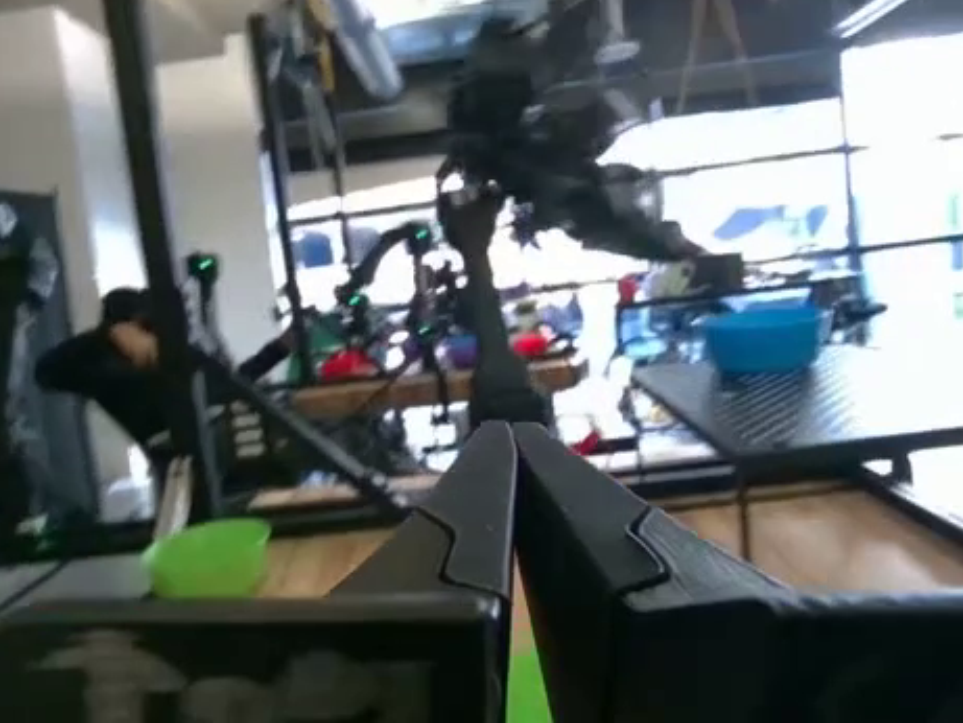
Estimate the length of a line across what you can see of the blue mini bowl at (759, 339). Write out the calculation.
Physical span: about 9.8 cm
Edge pixels: (707, 346), (819, 336)
Span in pixels = sqrt((819 - 707)^2 + (346 - 336)^2) = 112 px
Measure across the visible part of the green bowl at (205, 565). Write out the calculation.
Physical span: about 11.8 cm
Edge pixels: (143, 557), (264, 557)
Span in pixels = 264 - 143 = 121 px
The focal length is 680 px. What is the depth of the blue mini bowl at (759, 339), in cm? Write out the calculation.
Distance from the camera = focal length * physical span / span in pixels = 680 * 9.8 / 112 = 59.5 cm
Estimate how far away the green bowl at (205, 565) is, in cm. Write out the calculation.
Distance from the camera = focal length * physical span / span in pixels = 680 * 11.8 / 121 = 66.3 cm
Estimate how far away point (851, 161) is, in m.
4.003
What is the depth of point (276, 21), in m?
3.397
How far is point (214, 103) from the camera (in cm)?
364.7
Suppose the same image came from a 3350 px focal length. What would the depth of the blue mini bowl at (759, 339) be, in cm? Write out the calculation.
Distance from the camera = focal length * physical span / span in pixels = 3350 * 9.8 / 112 = 293.1 cm
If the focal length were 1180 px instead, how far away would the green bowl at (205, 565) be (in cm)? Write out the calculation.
Distance from the camera = focal length * physical span / span in pixels = 1180 * 11.8 / 121 = 115.1 cm
